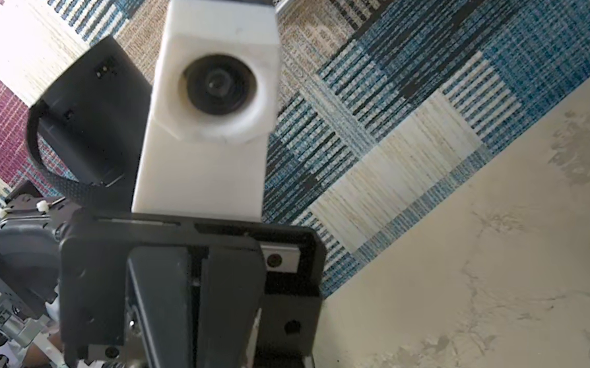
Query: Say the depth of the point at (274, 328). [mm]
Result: About 173 millimetres
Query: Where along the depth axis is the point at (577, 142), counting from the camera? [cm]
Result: About 58.7 centimetres
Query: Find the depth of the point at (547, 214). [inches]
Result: About 21.1 inches
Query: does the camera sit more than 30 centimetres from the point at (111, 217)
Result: Nope
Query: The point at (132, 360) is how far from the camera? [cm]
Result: About 15.1 centimetres
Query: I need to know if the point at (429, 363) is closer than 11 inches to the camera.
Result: Nope
